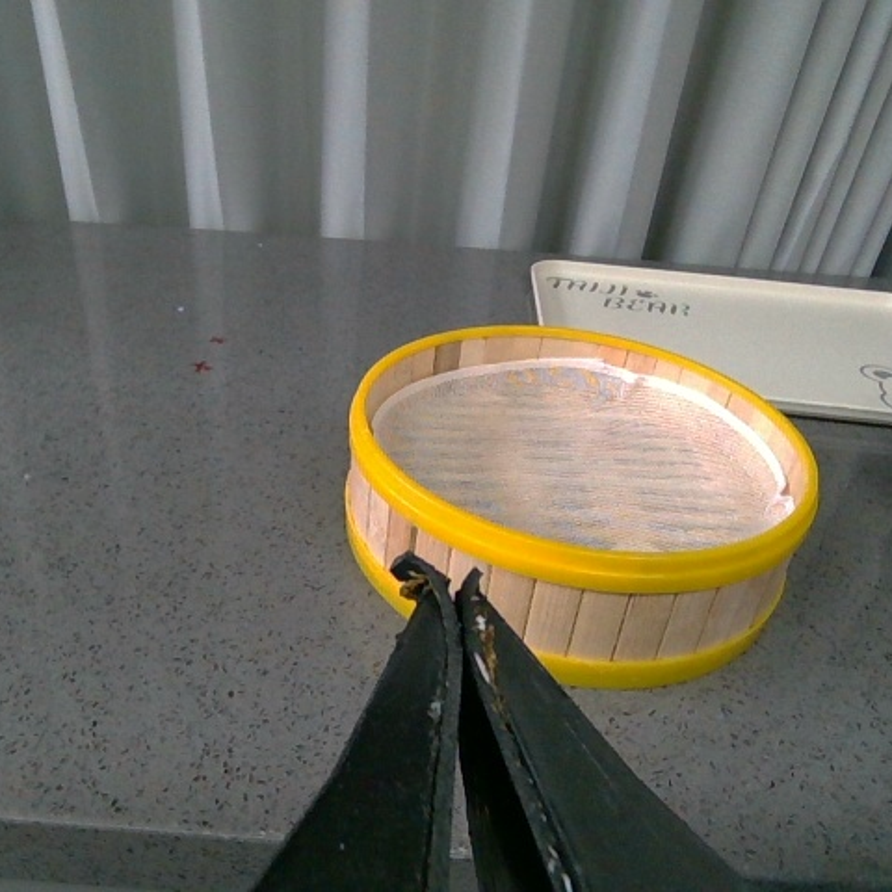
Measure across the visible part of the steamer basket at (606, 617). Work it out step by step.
True size ≈ 20.5 cm
Edges: (352, 403), (782, 588)
Size in the image = √((782 - 352)² + (588 - 403)²) = 468 px
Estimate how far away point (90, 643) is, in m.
0.30
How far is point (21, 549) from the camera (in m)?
0.35
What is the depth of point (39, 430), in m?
0.44
